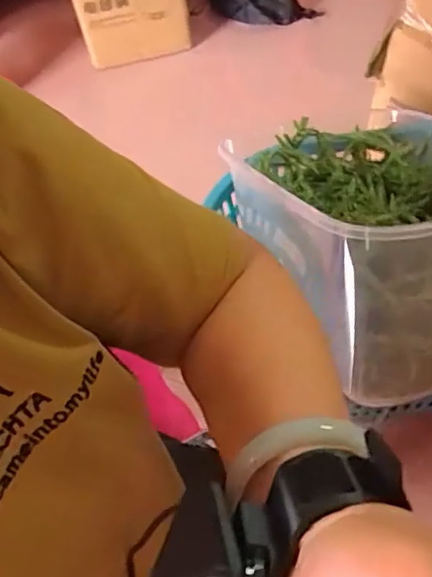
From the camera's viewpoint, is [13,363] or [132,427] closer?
[13,363]

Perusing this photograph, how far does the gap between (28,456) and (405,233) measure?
1.394 ft

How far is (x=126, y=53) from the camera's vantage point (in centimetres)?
157.3

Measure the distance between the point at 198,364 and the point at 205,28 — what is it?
1580mm

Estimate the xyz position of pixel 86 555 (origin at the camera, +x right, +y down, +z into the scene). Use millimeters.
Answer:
(-64, 131, 299)

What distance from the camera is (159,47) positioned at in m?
1.538

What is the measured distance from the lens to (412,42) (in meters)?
0.988

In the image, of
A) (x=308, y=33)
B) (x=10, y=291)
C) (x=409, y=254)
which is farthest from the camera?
(x=308, y=33)

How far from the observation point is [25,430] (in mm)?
252

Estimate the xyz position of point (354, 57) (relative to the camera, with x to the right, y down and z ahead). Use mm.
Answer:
(377, -629, 1544)

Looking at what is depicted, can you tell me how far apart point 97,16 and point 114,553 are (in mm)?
1454

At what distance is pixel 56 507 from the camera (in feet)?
0.890

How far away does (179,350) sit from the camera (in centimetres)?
33.4

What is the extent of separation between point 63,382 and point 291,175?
28.35 inches

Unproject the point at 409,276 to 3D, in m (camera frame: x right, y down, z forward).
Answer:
(0.259, -0.017, 0.769)

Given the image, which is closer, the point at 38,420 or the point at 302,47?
the point at 38,420

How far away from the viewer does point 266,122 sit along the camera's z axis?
5.828ft

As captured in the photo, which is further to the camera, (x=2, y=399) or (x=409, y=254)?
(x=409, y=254)

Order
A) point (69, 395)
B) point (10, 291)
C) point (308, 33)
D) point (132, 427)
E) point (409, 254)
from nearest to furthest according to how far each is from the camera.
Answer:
point (10, 291) < point (69, 395) < point (132, 427) < point (409, 254) < point (308, 33)

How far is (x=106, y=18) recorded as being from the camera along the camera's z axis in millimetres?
1474

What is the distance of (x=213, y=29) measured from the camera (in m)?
1.669

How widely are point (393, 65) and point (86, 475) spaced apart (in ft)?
3.281

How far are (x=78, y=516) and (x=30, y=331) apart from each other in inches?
3.92
